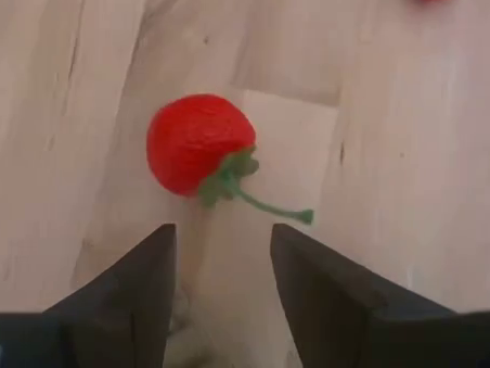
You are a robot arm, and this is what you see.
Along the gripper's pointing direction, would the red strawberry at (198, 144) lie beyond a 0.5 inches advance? yes
